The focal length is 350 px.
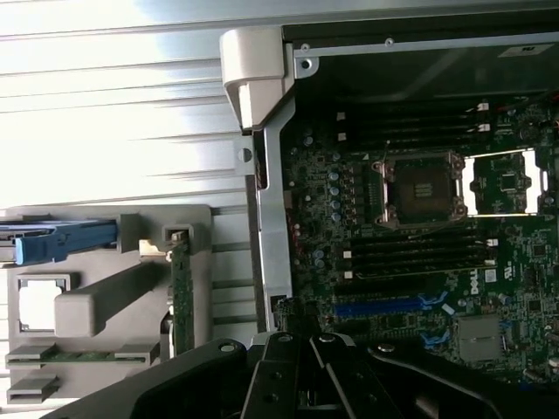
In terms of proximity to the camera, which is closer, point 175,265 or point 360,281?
point 175,265

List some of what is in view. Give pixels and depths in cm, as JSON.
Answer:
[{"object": "motherboard", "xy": [411, 254], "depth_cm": 35.2}, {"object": "gpu", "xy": [180, 292], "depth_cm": 30.3}]

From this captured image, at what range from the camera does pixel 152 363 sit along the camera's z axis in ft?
1.177

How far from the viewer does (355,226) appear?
0.353 meters

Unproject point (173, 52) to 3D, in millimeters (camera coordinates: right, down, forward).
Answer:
(-112, -172, 363)

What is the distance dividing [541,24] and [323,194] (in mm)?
207

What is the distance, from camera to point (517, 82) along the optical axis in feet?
1.033

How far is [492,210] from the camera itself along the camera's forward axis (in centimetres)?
35.5

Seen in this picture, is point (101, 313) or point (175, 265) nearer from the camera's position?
point (101, 313)

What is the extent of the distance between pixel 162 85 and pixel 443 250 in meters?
0.342

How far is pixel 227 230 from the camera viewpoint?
37.1 cm

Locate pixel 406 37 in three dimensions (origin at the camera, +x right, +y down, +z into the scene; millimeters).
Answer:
(76, -104, 201)

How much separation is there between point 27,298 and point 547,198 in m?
0.547

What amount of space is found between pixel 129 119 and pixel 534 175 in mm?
400

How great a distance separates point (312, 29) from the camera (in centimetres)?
19.8

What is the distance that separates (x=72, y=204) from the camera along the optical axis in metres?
0.370

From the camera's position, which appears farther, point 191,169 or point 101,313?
point 191,169

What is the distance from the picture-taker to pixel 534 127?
0.352 metres
